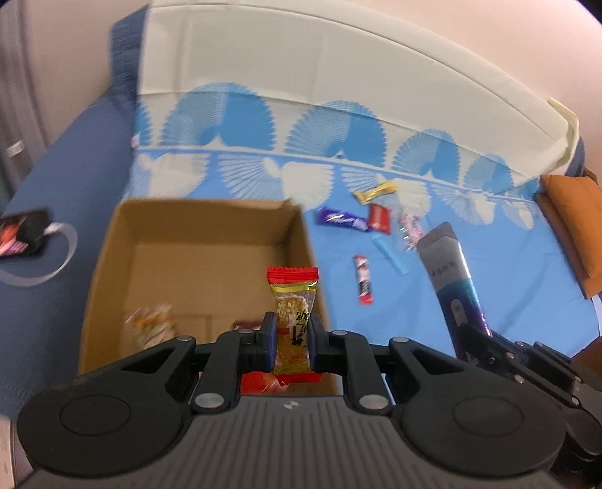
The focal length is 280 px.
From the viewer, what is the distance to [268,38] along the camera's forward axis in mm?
481

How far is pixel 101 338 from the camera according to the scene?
276 mm

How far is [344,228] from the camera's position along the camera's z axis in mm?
595

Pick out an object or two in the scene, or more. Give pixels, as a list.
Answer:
- dark phone (23, 233)
- orange cushion (576, 226)
- blue sofa (57, 181)

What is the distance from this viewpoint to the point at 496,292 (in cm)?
56.2

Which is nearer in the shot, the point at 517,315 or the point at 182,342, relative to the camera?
the point at 182,342

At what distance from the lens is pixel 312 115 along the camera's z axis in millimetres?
606

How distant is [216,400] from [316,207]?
581 mm

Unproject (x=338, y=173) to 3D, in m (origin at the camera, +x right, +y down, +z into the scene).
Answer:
(0.108, -0.194, 0.678)

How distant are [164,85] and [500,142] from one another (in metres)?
1.034

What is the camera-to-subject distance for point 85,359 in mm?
227

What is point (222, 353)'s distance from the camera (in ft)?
0.275

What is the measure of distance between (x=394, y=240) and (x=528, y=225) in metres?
0.692

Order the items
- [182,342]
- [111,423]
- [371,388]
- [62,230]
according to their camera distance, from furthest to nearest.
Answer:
[62,230]
[182,342]
[371,388]
[111,423]

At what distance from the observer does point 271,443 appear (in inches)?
1.83

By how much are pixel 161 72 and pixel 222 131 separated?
0.688 ft

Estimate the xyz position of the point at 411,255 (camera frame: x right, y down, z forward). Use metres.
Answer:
(0.257, 0.008, 0.584)

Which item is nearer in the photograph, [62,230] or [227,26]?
[62,230]
